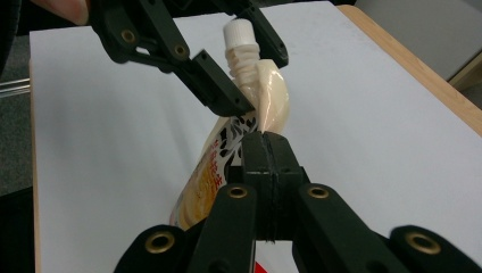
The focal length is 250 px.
### How wide is the white screw cap from the gripper's point of view? In millimetres, please. Roughly is fine.
15 mm

